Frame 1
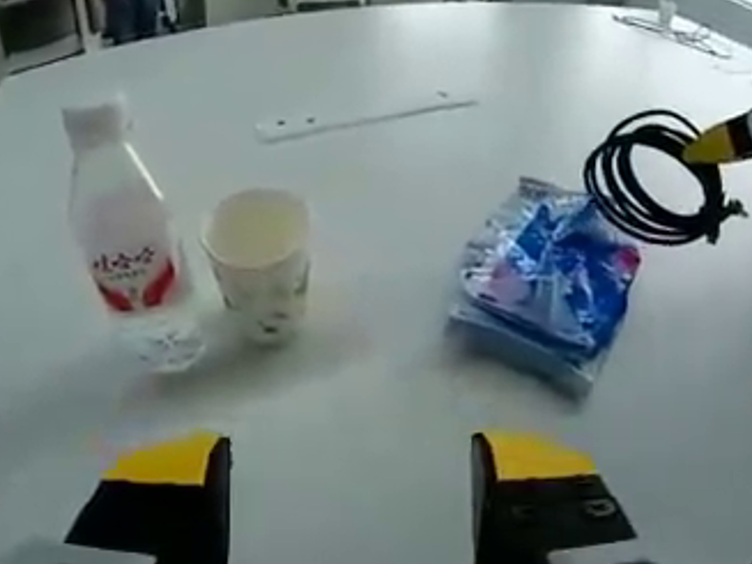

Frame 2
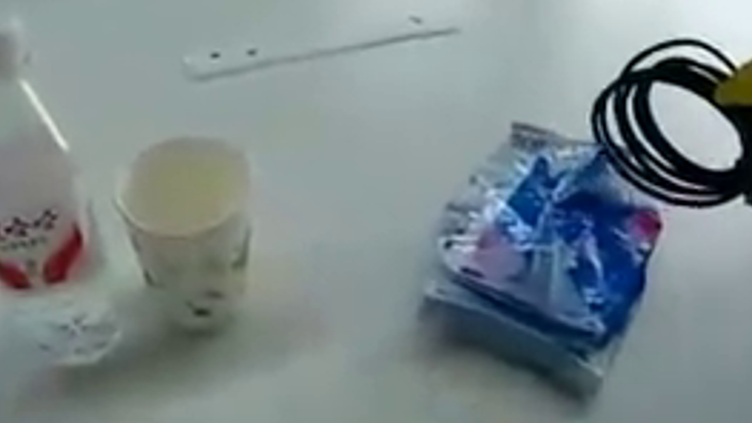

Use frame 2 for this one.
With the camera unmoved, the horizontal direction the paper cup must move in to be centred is right.
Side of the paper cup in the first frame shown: left.
